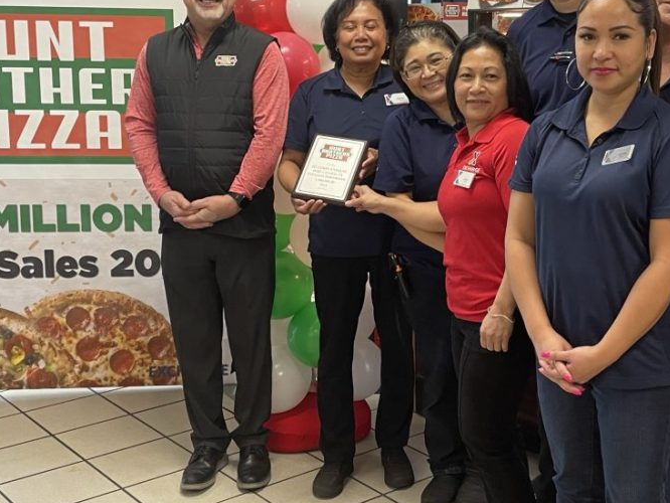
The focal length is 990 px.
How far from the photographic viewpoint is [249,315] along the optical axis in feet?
11.3

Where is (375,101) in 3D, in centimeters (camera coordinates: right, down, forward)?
(13, -49, 317)

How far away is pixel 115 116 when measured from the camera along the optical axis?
13.5 feet

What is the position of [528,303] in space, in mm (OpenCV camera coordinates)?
(443, 118, 2237)

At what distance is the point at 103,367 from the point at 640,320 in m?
2.88

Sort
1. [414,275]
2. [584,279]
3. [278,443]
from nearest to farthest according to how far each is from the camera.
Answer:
[584,279] → [414,275] → [278,443]

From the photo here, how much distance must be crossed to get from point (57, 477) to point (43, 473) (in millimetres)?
70

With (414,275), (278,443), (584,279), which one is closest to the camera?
(584,279)

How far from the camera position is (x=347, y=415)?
3.44 m

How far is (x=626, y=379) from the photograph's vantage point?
2072 mm

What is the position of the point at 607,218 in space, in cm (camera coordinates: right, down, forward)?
(57, -7, 201)

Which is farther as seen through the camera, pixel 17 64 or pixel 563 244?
pixel 17 64

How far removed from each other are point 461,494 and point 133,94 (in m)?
1.74

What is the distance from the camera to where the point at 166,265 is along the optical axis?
3467 mm

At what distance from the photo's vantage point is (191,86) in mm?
3278

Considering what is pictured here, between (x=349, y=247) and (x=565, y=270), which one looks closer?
(x=565, y=270)

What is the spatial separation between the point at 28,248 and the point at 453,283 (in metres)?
2.25

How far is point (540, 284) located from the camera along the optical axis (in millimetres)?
2230

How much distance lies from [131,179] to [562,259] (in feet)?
8.15

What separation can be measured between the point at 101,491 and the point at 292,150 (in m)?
1.37

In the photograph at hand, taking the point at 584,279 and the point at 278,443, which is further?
the point at 278,443

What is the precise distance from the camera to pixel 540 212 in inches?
84.3

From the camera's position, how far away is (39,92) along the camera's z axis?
4.08 m
